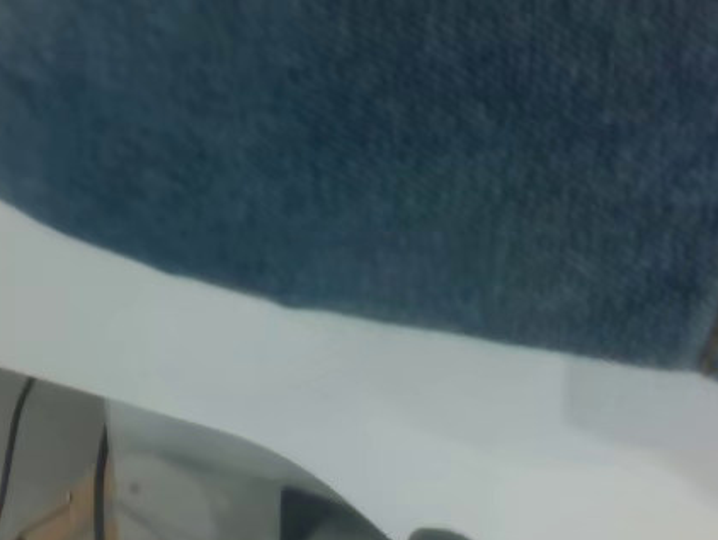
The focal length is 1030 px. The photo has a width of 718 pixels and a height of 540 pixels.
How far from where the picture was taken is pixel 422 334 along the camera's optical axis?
7.50 inches

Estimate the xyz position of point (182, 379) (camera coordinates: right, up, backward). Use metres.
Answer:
(-0.038, -0.023, -0.219)

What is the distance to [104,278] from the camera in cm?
21.6

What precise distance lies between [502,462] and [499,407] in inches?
0.48

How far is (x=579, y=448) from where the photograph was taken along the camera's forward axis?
189 millimetres

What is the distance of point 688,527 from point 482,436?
0.126 feet

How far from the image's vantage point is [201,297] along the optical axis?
0.677ft

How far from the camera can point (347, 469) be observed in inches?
8.29

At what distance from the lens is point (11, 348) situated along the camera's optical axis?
237 mm

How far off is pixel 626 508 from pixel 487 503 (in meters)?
0.026

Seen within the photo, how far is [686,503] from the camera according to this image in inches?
7.27

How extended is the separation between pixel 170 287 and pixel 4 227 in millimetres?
43

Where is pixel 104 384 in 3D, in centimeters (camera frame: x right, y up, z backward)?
(-5.7, -2.6, -23.0)

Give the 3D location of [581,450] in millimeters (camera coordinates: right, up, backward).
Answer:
(40, -33, -189)

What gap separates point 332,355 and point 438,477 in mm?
32

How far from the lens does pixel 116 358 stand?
22.5 cm

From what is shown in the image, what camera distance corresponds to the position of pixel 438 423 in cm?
19.8
